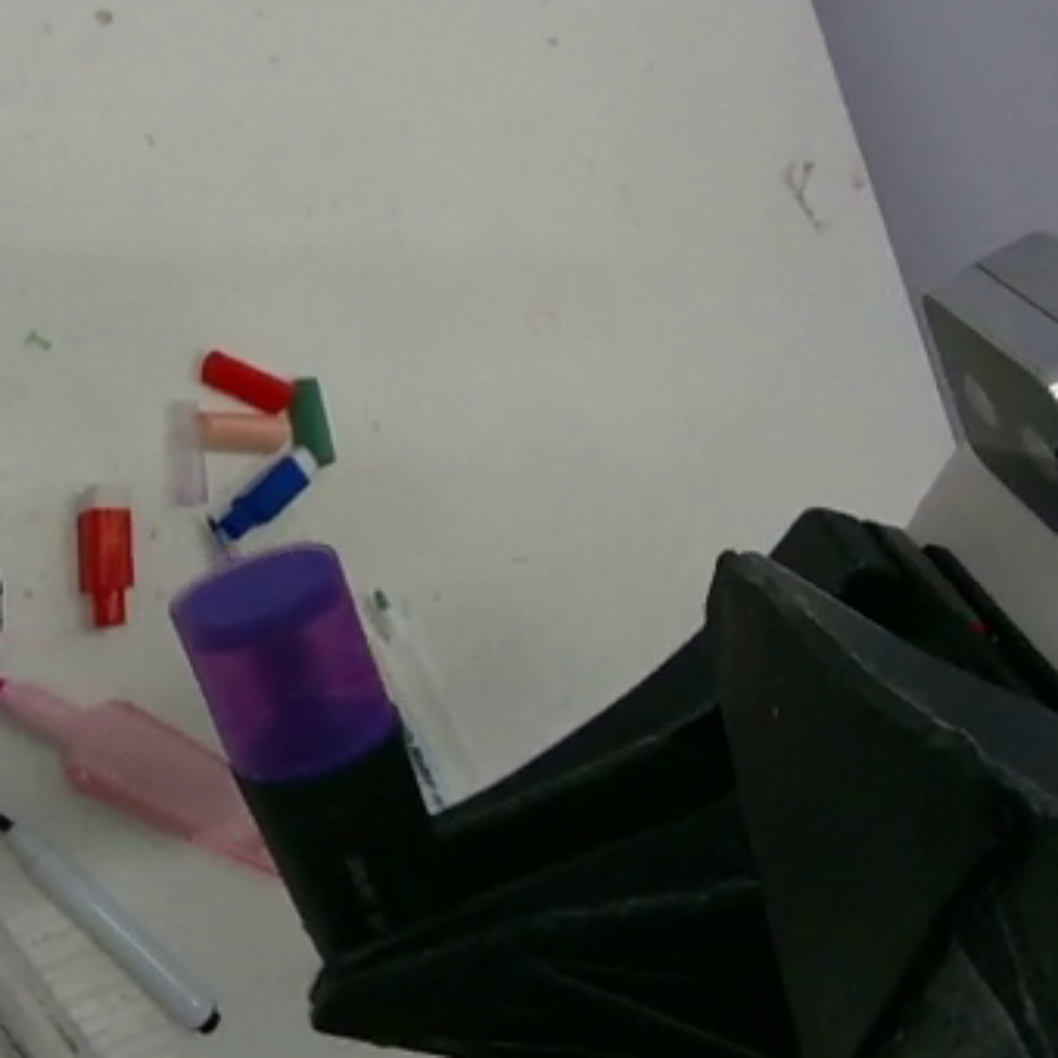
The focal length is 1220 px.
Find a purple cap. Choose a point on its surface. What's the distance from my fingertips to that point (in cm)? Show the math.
Where the fingertips would meet: pixel (369, 568), depth: about 14.8 cm
Purple cap: pixel (275, 645), depth: about 17.7 cm
Forward = object depth - fingertip depth = 17.7 - 14.8 = 2.9 cm
Right of the fingertips: about -1.5 cm
Down from the fingertips: about 1.6 cm
Straight-line distance = sqrt(forward^2 + right^2 + down^2) = sqrt(2.9^2 + (-1.5)^2 + 1.6^2) = 3.6 cm
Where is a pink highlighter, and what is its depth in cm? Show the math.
Pixel: (129, 760)
Edge pixels: (118, 807), (159, 720)
Size in the image = sqrt((159 - 118)^2 + (807 - 720)^2) = 96 px
True size: about 2.6 cm
Depth = focal length * true size / size in the image = 1220 * 2.6 / 96 = 33.0 cm
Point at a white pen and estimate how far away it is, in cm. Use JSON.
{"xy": [82, 900], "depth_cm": 32.9}
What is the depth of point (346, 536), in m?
0.426
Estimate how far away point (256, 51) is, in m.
0.465
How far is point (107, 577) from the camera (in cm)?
35.2
